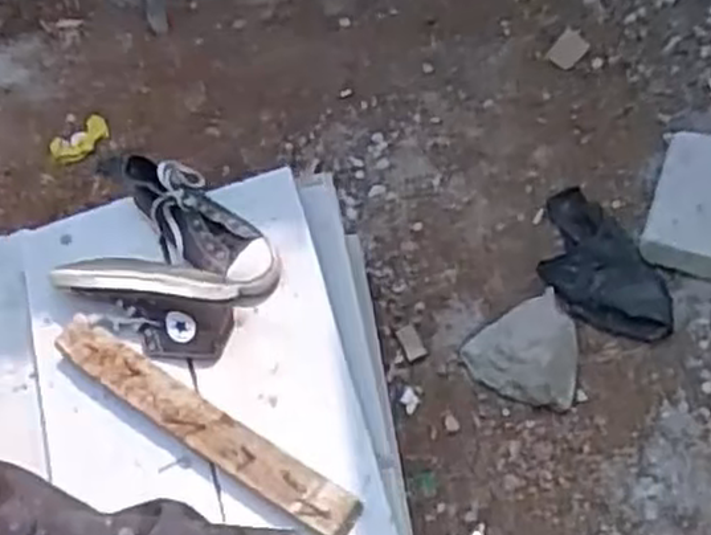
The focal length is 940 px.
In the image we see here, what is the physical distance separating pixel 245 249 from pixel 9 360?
395mm

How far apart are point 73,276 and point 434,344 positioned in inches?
22.48

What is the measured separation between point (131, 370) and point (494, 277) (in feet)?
2.034

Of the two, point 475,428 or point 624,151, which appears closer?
point 475,428

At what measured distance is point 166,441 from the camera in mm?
1174

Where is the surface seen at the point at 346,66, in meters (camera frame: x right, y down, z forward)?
(-0.018, -0.379, 1.774)

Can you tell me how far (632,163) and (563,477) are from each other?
55.8 centimetres

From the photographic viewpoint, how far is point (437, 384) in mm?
1488

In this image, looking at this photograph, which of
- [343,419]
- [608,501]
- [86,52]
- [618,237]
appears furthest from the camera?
[86,52]

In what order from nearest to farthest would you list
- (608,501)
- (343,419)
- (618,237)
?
(343,419) < (608,501) < (618,237)

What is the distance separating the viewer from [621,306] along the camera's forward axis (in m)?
1.431

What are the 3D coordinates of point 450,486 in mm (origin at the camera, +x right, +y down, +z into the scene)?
(142, 325, 1406)

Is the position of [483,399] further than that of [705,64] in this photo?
No

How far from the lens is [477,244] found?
158.1 cm

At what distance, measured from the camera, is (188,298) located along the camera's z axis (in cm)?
120.9

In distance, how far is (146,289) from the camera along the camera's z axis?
121.6 cm

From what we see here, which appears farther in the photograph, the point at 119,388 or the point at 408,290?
the point at 408,290

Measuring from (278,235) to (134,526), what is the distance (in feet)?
2.602

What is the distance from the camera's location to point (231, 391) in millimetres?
1223

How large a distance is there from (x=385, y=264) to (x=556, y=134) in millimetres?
393

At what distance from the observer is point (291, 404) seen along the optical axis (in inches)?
47.44

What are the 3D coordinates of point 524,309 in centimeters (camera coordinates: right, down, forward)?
(25.6, 6.3, 142.2)

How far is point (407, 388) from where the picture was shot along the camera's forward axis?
1498 mm
